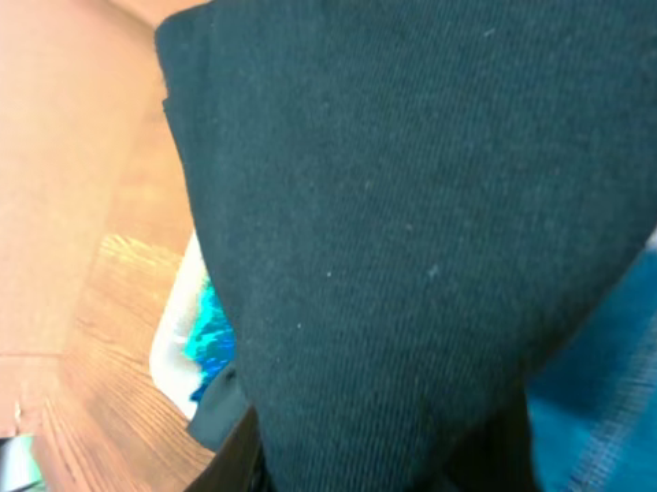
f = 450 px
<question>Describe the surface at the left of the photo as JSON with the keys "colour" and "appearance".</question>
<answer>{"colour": "light brown", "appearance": "wood grain"}</answer>
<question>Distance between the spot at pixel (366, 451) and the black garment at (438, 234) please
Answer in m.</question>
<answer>0.032</answer>
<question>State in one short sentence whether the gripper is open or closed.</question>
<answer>The gripper looks closed on the dark fabric.</answer>
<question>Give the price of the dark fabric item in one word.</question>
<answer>Unknown</answer>
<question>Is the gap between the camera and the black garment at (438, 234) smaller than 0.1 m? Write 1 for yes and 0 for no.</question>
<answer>1</answer>
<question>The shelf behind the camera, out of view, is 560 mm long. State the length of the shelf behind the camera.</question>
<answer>560 mm long</answer>
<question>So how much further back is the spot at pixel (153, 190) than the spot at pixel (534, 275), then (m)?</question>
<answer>0.709</answer>
